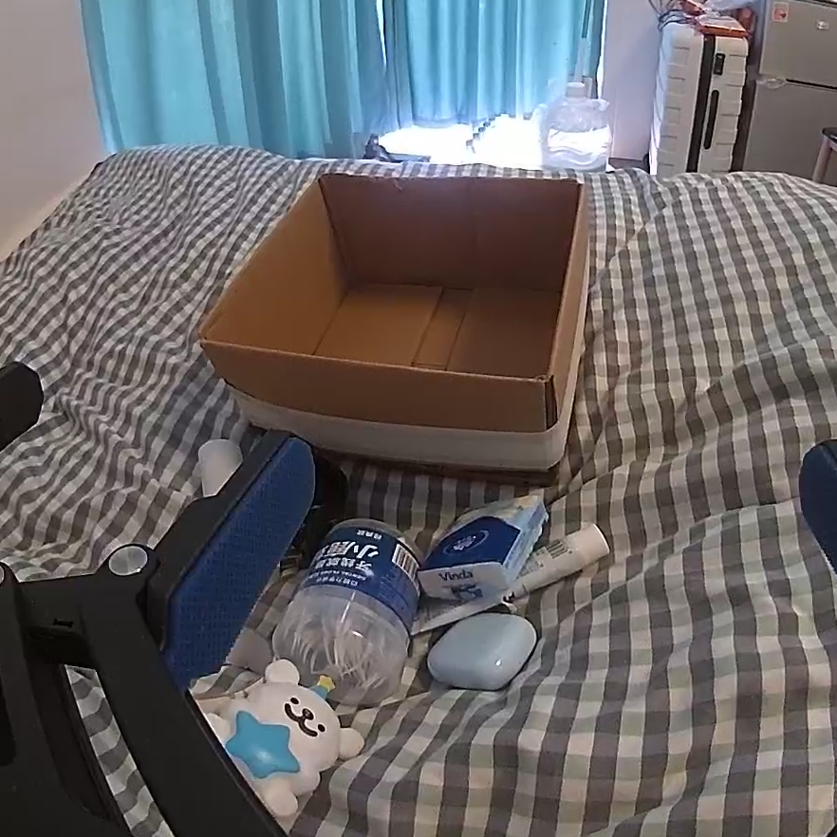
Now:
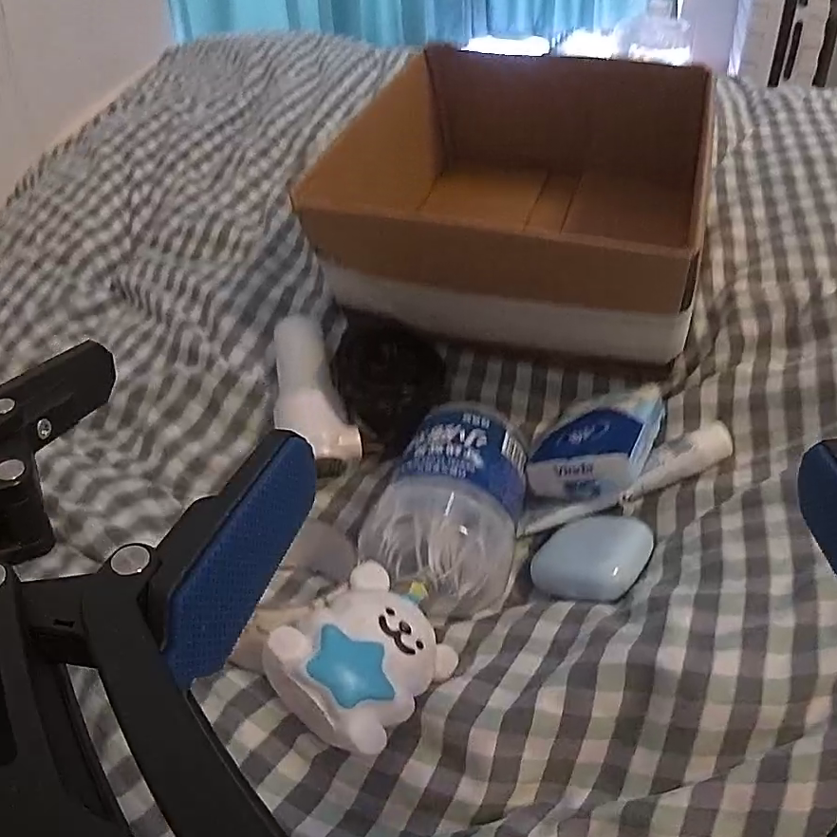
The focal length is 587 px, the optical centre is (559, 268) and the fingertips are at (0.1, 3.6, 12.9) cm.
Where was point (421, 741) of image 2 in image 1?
[332, 807]
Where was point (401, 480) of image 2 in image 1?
[306, 590]
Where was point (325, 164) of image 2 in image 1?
[229, 303]
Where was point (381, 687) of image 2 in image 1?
[289, 762]
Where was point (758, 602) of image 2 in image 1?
[617, 690]
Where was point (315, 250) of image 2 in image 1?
[226, 381]
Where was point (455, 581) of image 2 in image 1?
[361, 674]
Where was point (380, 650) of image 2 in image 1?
[286, 732]
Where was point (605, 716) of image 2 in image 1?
[481, 788]
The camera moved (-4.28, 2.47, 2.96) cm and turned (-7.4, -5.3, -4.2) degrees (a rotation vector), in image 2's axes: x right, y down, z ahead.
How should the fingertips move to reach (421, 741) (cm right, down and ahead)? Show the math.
Same point in image 1: (332, 807)
Lens distortion: too large to triangulate
Estimated depth: about 15.2 cm
Right of the camera: about -4.8 cm
Down from the camera: about 16.7 cm
From the fingertips = (right, down, depth) - fingertips = (-4.8, 16.7, 15.2) - (0.1, 3.6, 12.9) = (-4.9, 13.1, 2.3) cm
Between the fingers? no
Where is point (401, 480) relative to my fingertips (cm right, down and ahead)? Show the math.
Same point in image 1: (306, 590)
Lens distortion: too large to triangulate
Estimated depth: about 23.2 cm
Right of the camera: about -6.7 cm
Down from the camera: about 9.0 cm
From the fingertips = (right, down, depth) - fingertips = (-6.7, 9.0, 23.2) - (0.1, 3.6, 12.9) = (-6.8, 5.4, 10.3) cm
Between the fingers? no
